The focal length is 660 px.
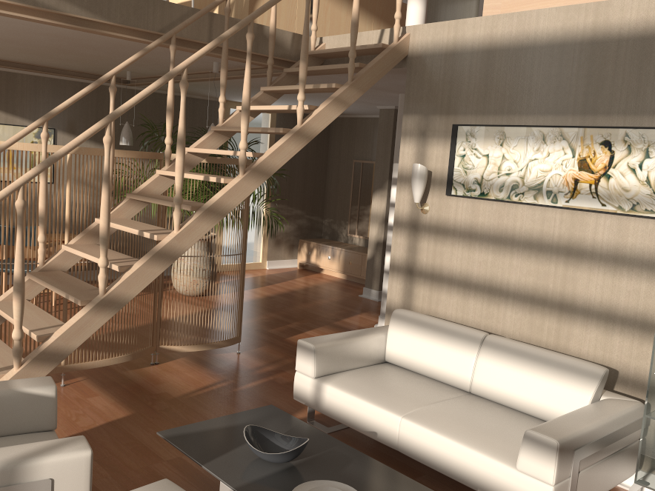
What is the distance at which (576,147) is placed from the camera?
12.5ft

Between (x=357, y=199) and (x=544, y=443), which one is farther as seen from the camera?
(x=357, y=199)

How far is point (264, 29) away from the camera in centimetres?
519

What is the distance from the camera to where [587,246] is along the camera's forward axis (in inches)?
150

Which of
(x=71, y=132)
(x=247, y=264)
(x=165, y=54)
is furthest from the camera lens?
(x=247, y=264)

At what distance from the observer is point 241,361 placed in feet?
17.7

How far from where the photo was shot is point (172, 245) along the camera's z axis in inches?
147

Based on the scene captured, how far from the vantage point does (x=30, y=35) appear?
5257 millimetres

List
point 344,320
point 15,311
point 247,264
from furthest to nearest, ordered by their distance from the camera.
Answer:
point 247,264 → point 344,320 → point 15,311

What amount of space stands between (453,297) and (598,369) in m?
1.33

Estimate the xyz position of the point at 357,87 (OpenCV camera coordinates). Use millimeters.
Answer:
(206, -1082, 4492)

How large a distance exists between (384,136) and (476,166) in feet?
12.5

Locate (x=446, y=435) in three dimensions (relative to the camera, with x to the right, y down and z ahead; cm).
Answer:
(59, 94, 324)

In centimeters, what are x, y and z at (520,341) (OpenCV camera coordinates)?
(122, 61, 415)

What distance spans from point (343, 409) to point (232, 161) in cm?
231

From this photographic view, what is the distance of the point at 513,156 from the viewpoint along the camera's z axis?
4135 millimetres

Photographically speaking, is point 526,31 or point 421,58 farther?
point 421,58

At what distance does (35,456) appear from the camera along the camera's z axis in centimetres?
231

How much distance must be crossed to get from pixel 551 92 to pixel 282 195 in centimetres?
634

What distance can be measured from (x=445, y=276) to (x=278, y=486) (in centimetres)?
222

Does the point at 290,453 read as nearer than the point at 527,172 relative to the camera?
Yes

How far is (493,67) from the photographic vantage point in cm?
424

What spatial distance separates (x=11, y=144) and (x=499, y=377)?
10.4 feet
